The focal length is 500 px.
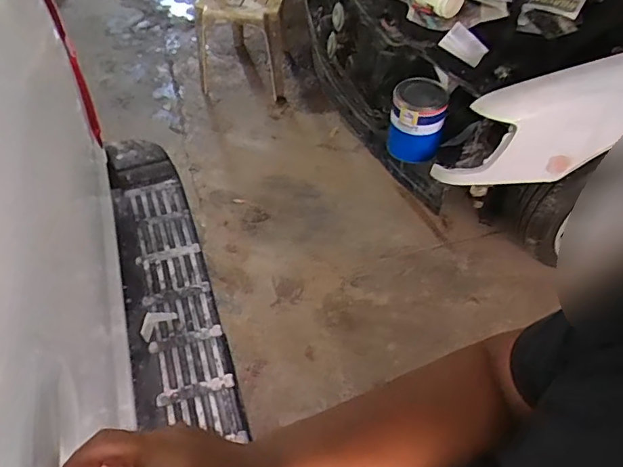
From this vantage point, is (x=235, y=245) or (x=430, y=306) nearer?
(x=430, y=306)

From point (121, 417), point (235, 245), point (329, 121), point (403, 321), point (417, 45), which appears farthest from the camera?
point (329, 121)

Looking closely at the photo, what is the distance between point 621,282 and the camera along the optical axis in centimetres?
174.2

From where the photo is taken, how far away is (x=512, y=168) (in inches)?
58.91

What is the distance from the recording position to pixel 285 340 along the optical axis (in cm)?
173.8

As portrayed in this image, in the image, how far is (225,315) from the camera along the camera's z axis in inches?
69.85

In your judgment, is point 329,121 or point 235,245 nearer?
point 235,245

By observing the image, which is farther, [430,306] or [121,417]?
[430,306]

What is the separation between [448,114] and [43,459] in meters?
1.471

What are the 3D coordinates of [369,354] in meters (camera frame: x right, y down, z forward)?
(0.198, 0.414, 1.725)

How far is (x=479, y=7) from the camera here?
1690 mm

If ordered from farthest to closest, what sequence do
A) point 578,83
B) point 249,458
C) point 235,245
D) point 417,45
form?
point 235,245 > point 417,45 > point 578,83 > point 249,458

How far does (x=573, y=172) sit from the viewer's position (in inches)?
59.62

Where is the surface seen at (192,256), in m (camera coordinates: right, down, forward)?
(-0.226, 0.044, 0.957)

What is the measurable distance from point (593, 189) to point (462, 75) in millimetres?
518

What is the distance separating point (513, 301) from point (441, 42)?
0.967 meters

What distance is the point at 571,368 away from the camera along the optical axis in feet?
1.009

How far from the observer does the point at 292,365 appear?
1.692 meters

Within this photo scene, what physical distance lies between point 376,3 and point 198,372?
150.6cm

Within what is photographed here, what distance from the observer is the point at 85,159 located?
1029 mm

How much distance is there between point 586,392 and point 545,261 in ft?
5.504

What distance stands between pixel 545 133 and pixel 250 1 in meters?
1.703

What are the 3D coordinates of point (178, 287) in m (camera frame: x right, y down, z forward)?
(-0.241, 0.099, 0.911)
